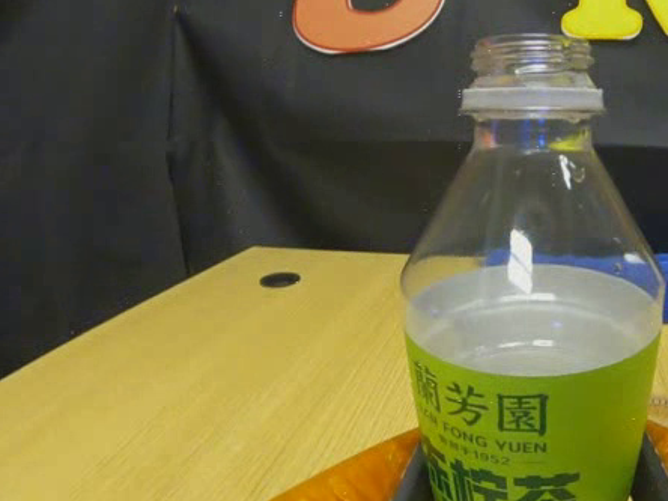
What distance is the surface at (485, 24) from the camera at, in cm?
54.7 centimeters.
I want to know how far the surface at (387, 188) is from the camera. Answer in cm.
67.4 centimeters.
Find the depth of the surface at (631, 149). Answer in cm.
48.0 centimeters.
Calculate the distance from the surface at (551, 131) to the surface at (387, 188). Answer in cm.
59.9 centimeters.
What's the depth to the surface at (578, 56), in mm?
77 millimeters.
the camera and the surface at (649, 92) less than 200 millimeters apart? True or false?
False.
